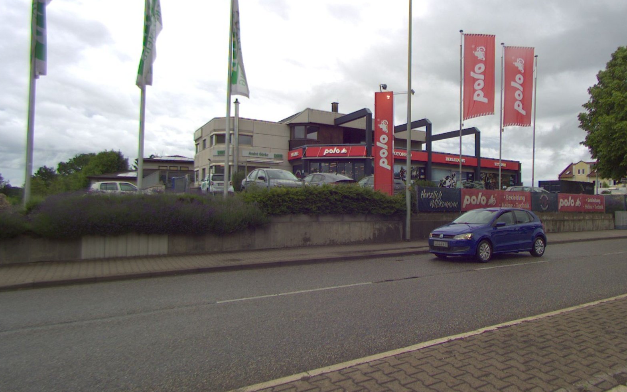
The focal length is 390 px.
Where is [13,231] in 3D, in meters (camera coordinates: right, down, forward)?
(-6.87, 0.78, 9.58)

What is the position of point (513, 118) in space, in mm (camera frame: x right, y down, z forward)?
(9867, -3673, 18658)

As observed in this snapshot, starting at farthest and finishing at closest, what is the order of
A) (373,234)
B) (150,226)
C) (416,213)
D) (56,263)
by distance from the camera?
(416,213) → (373,234) → (150,226) → (56,263)

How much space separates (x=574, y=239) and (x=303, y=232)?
1204cm

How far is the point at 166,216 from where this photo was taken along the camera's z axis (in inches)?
429

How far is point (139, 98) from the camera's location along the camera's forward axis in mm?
11774

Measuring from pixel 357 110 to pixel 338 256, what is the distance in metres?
25.8

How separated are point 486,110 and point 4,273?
1716cm

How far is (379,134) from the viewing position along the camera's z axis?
15.8 meters

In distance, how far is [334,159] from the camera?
3535cm

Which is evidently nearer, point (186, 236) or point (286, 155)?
point (186, 236)

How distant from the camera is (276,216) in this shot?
1268 centimetres

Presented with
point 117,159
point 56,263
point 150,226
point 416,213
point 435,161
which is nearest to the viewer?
point 56,263

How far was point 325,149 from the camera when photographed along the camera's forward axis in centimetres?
3499

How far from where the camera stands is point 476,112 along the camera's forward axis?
17.3 m

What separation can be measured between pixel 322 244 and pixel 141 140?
6293mm

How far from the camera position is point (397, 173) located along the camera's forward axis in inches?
1425

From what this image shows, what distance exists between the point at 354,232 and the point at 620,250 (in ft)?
28.0

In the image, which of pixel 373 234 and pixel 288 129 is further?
pixel 288 129

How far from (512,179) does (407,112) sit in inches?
1412

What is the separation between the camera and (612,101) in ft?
114

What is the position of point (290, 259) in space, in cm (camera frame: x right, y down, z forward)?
(-57, 159, 1041)

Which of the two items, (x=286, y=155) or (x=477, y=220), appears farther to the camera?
(x=286, y=155)
